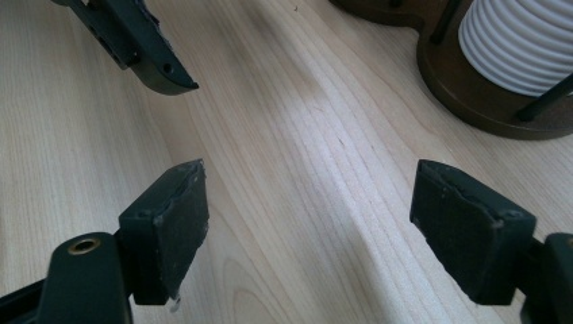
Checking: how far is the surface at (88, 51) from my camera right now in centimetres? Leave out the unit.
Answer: 21
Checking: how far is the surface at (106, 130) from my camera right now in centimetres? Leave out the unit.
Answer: 18
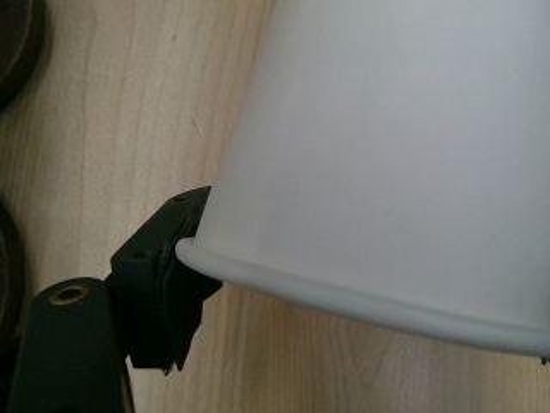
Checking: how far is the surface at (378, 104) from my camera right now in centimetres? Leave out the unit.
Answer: 6
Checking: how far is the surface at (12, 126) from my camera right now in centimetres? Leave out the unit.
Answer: 15
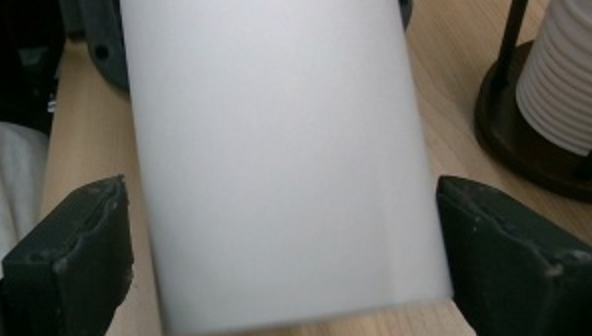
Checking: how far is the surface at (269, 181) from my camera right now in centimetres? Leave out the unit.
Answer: 9
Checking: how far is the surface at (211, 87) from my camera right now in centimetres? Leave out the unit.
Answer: 9
